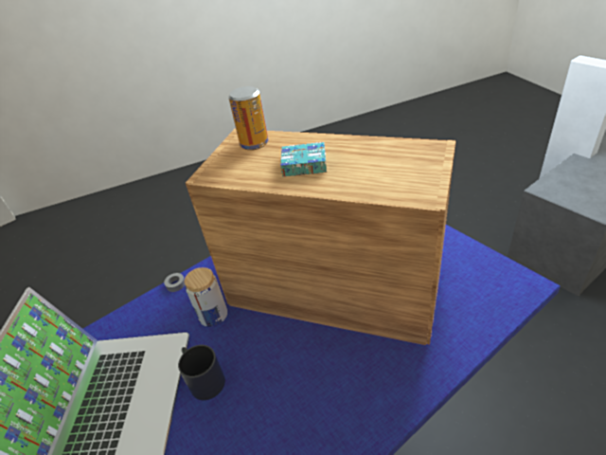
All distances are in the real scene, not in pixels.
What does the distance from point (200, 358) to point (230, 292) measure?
18.6cm

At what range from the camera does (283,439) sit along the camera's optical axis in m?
0.852

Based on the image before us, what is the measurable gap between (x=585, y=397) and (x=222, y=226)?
5.448ft

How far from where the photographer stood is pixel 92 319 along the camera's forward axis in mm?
2358

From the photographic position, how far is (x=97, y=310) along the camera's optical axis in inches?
94.80

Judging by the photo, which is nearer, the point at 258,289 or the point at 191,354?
the point at 191,354

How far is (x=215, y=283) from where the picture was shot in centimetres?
102.7

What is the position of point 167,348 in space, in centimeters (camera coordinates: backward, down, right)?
(-103.8, 28.7, -32.3)

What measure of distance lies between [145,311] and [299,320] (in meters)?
0.417

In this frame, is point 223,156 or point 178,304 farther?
point 178,304

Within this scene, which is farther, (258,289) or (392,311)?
(258,289)

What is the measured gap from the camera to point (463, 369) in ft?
3.019

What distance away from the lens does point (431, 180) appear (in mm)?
802

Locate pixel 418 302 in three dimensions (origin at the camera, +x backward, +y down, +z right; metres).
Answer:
(-0.894, 0.154, 0.238)

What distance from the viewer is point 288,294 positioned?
101.9 cm

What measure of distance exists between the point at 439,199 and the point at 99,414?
82.0cm

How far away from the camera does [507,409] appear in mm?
1730
